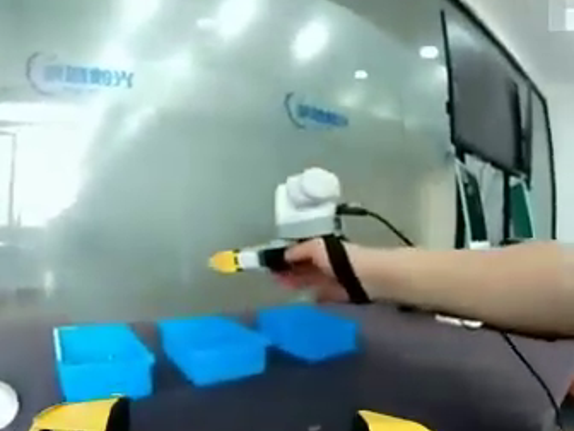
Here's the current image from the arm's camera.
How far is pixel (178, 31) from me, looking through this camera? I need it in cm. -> 76 centimeters
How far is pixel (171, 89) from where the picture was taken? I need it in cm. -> 75 centimeters
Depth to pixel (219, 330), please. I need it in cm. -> 57 centimeters
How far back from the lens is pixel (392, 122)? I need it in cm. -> 123 centimeters
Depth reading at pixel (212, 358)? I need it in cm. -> 43 centimeters
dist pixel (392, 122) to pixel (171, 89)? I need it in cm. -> 79 centimeters
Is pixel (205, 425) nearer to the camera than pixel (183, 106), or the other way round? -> pixel (205, 425)
